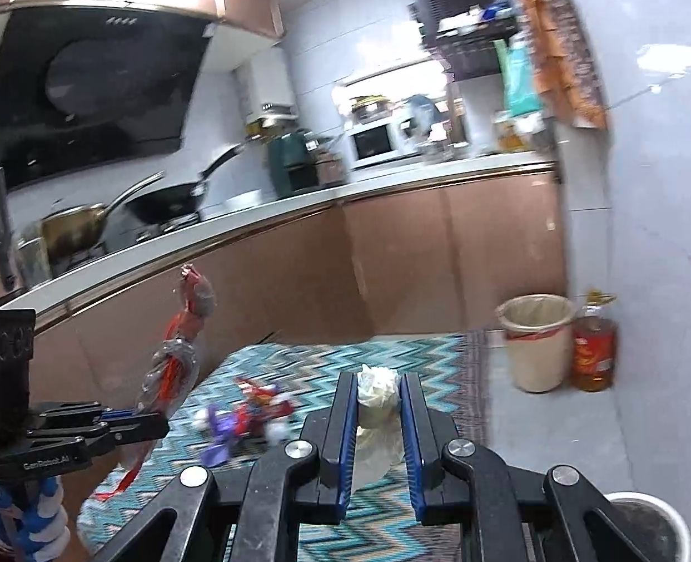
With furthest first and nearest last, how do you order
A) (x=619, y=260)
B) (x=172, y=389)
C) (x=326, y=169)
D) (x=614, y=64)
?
(x=326, y=169), (x=619, y=260), (x=614, y=64), (x=172, y=389)

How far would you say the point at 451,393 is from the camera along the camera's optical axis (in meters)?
0.474

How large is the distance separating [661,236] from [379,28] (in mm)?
1947

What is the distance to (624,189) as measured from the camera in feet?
2.161

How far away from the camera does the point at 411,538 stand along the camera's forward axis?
26.1 cm

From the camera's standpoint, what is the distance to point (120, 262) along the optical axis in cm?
64.2

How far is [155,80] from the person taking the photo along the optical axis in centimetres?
100.8

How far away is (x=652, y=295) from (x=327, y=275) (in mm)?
1123

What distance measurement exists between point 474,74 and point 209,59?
4.446 ft

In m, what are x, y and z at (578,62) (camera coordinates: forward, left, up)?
(0.622, -0.605, 0.609)

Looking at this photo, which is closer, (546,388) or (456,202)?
(546,388)

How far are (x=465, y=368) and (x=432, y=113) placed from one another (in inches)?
53.24

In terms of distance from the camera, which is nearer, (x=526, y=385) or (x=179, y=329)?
(x=179, y=329)

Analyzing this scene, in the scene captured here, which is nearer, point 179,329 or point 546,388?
point 179,329

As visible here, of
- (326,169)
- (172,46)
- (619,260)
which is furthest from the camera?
(326,169)

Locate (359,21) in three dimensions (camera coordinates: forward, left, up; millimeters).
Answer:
(1699, -42, 1630)

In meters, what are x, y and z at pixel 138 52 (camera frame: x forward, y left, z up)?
(0.842, 0.754, 0.807)

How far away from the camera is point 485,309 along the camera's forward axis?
1356 millimetres

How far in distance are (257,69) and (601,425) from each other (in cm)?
227.2

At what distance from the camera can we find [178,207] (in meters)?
1.101

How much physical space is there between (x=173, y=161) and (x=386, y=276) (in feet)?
3.712

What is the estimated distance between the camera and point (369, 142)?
1891 mm

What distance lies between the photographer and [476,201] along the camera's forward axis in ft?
4.026
